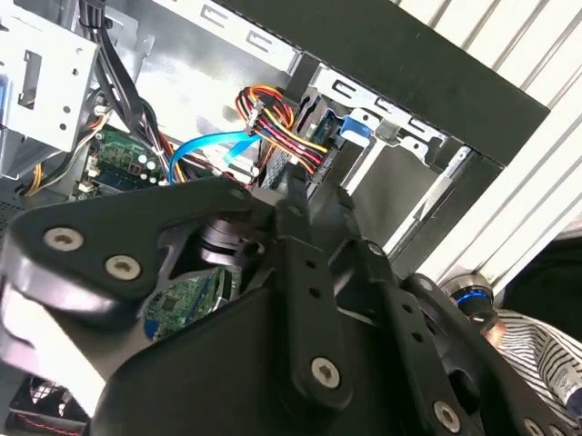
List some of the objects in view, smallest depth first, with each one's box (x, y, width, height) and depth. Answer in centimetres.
multicolored wire bundle: [236, 85, 91, 88]; 20.1 cm
black cable bundle: [79, 0, 93, 172]; 21.6 cm
blue flat cable: [168, 131, 90, 54]; 23.5 cm
blue flat cable: [224, 135, 36, 30]; 29.3 cm
multicolored wire bundle: [20, 112, 91, 84]; 34.2 cm
green circuit board: [99, 128, 64, 52]; 34.2 cm
green circuit board: [146, 268, 79, 73]; 44.7 cm

